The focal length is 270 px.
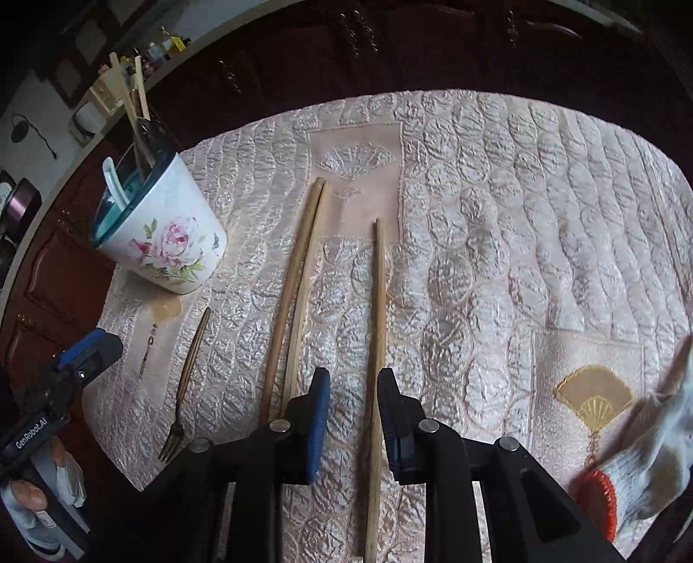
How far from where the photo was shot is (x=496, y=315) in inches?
5.88

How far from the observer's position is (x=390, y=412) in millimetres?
87

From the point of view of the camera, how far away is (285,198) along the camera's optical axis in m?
0.250

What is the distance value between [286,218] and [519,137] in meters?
0.238

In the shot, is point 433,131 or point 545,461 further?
point 433,131

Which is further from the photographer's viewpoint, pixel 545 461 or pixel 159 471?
pixel 159 471

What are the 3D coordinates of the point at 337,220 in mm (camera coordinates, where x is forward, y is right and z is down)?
(216, -12, -71)

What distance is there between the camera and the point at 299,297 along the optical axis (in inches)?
7.54

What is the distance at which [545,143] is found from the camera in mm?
164

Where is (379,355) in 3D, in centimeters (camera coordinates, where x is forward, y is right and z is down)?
(16.0, 1.7, 3.0)

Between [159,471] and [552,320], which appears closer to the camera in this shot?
[552,320]

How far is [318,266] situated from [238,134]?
23.2 cm

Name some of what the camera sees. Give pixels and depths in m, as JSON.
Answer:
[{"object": "single chopstick", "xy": [380, 303], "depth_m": 0.176}, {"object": "quilted cloth", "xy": [519, 216], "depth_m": 0.173}]

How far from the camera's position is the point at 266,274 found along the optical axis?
0.215 meters

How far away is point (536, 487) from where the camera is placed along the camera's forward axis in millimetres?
47

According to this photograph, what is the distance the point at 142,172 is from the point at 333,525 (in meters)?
0.275

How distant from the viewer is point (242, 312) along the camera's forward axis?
0.204 m

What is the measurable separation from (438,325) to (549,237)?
11.9cm
